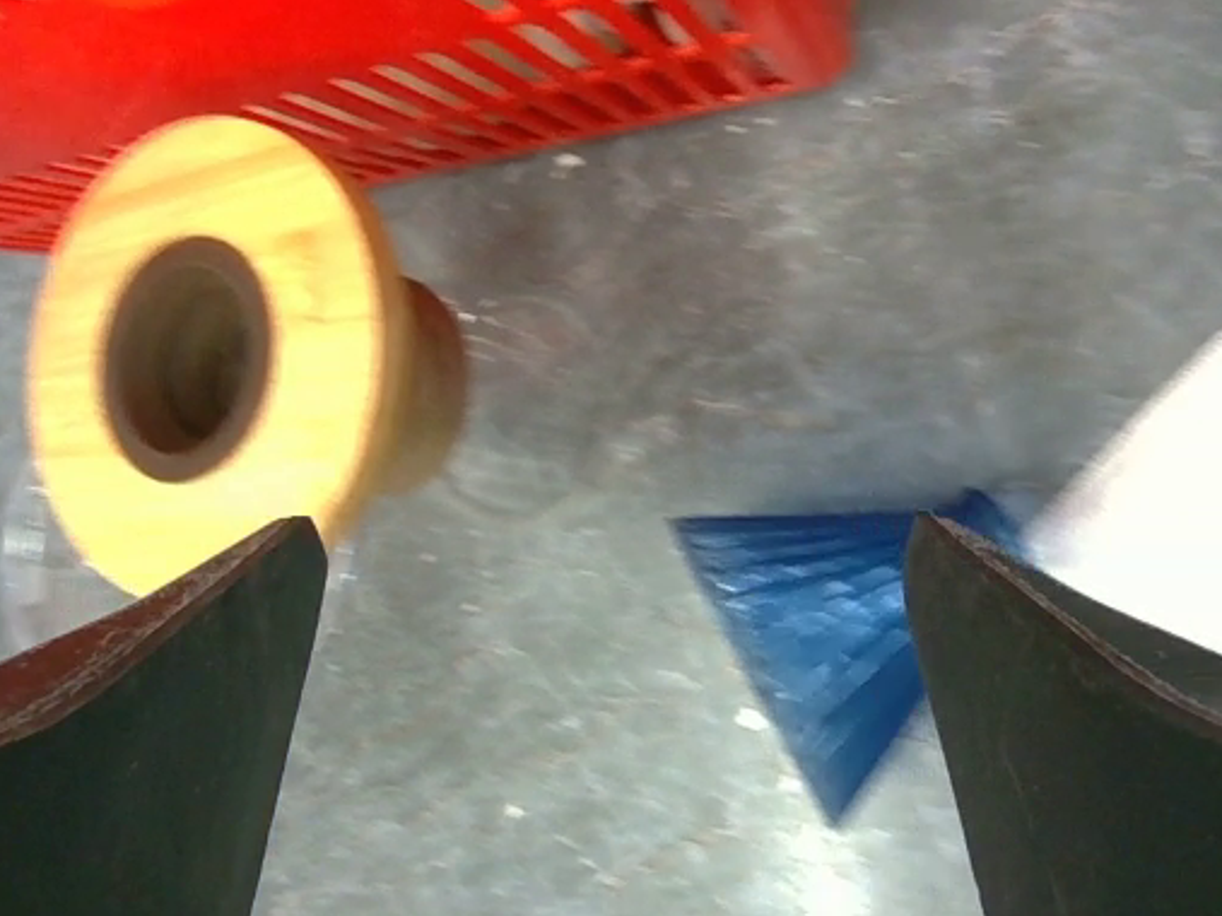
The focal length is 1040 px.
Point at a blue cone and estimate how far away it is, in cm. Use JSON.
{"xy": [803, 574], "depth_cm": 27.1}
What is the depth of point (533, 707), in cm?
36.9
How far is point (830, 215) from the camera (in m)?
0.33
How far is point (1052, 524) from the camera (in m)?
0.30
